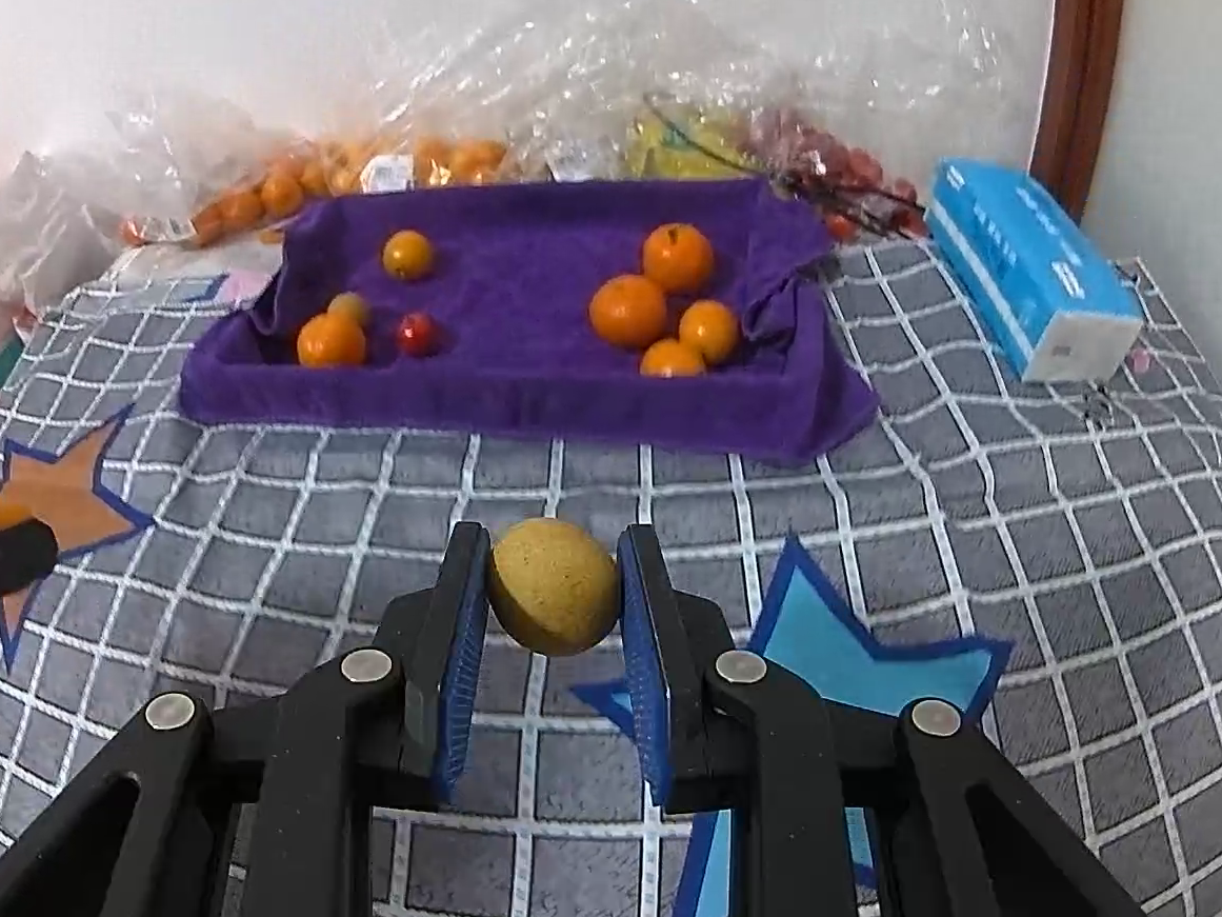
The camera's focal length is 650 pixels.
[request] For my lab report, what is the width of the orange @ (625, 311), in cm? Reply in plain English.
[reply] The orange @ (625, 311) is roughly 4.2cm across.
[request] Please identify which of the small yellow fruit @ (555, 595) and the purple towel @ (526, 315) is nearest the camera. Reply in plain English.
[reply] For the small yellow fruit @ (555, 595) versus the purple towel @ (526, 315), closer to the camera is the small yellow fruit.
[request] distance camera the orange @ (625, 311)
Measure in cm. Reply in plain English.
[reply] From the look of it, the orange @ (625, 311) is 34.2cm from the camera.
